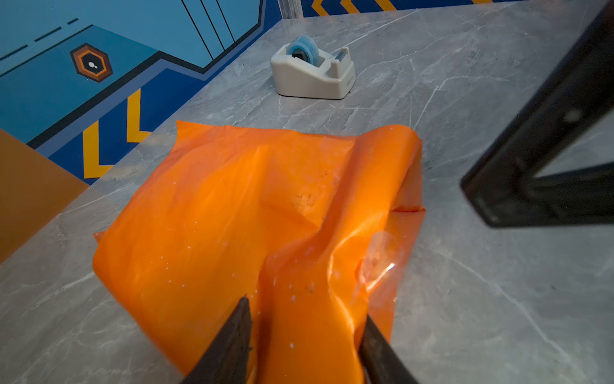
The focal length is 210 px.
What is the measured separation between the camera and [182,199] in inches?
5.61

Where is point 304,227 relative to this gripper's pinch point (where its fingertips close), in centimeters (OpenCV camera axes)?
(0.2, -3.2, 1.2)

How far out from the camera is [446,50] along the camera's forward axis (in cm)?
29.9

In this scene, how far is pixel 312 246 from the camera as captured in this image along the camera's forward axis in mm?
97

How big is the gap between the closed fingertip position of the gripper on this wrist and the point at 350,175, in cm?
6.5

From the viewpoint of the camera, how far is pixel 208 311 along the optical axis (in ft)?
0.33

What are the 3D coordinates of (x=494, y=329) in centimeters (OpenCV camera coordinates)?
(11.8, 8.0, 13.0)

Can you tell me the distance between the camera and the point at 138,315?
0.379 ft

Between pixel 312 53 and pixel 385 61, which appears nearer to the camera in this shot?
pixel 312 53

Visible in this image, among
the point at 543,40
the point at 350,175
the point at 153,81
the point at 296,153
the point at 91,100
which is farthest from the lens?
the point at 153,81

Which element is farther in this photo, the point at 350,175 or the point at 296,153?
the point at 296,153

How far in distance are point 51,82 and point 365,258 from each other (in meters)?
0.46

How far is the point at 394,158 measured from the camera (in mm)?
106

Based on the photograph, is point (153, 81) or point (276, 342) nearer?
point (276, 342)

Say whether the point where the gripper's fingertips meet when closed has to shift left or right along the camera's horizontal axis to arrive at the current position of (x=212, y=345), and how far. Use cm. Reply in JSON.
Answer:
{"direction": "left", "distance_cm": 2.7}

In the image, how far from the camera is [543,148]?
6.0 centimetres

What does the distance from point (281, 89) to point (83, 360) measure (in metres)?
0.35

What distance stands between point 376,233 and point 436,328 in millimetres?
102

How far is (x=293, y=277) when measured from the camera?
3.57 inches

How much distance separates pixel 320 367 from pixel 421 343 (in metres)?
0.10

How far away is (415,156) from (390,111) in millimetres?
172

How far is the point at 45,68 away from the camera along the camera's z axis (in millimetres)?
289

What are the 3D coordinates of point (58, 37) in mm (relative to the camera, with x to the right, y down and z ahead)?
(-329, -192, 291)

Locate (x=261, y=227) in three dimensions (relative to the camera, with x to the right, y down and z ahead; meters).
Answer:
(-0.022, 0.020, 0.118)

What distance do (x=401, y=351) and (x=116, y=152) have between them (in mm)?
481

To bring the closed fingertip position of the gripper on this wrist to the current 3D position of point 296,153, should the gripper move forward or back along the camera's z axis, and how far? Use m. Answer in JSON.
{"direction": "forward", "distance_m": 0.045}

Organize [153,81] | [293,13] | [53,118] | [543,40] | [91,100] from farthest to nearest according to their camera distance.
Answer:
[293,13] → [153,81] → [91,100] → [53,118] → [543,40]
